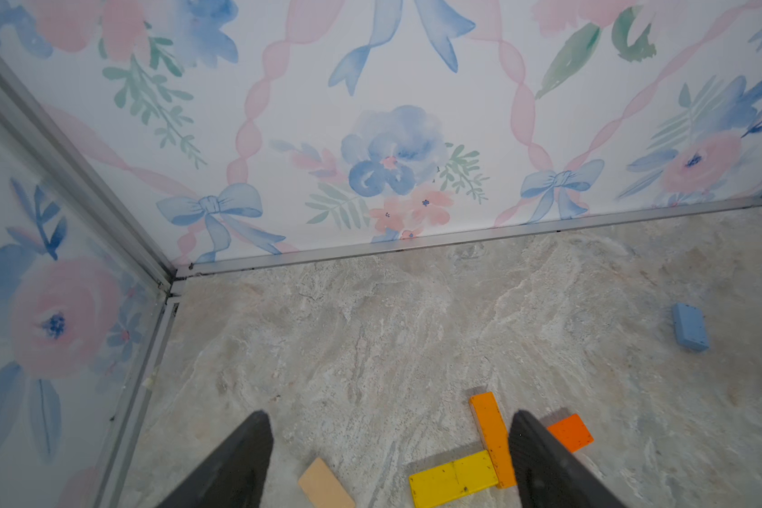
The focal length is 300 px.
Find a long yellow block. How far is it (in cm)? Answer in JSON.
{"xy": [439, 485], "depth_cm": 31.0}
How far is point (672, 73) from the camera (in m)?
0.41
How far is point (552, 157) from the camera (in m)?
0.48
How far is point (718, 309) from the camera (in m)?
0.45
